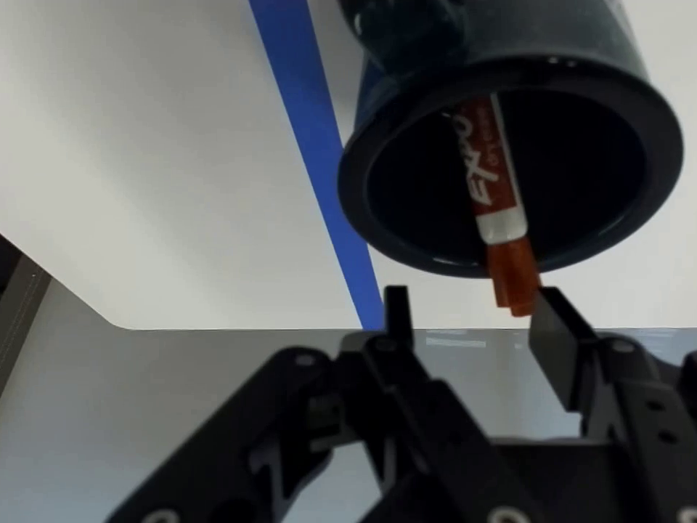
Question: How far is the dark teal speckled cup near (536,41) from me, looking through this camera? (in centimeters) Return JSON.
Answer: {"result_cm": 12.9}

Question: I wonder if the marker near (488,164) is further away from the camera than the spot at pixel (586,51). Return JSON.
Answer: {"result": true}

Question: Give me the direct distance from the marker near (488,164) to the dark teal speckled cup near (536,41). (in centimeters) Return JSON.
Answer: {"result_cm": 5.5}

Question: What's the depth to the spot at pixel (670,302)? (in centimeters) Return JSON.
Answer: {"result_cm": 38.2}

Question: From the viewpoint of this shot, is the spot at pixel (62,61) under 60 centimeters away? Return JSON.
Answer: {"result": true}

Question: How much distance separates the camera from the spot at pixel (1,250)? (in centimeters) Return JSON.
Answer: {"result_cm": 192.1}

